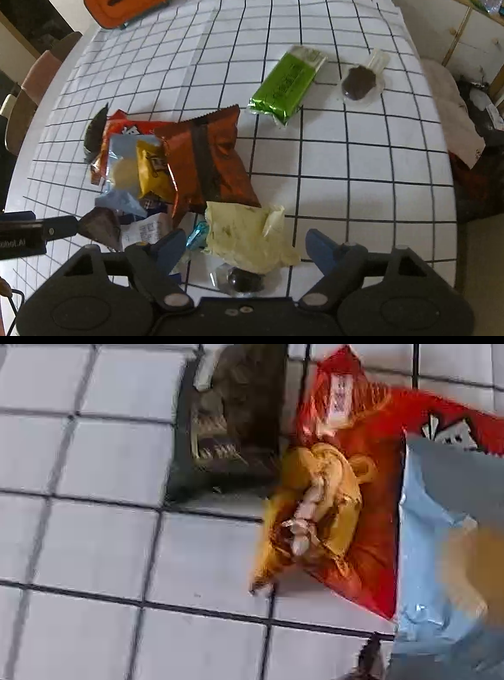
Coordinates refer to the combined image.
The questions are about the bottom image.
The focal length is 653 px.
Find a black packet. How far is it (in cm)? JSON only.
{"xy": [230, 417], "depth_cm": 22.0}
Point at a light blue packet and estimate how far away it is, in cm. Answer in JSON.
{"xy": [465, 571], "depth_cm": 19.6}
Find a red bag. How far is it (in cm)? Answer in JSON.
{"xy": [369, 452], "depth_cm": 21.2}
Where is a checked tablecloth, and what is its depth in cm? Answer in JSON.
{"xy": [21, 433], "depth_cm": 25.9}
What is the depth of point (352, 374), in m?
0.235
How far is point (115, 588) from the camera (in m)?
0.240
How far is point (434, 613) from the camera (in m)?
0.194
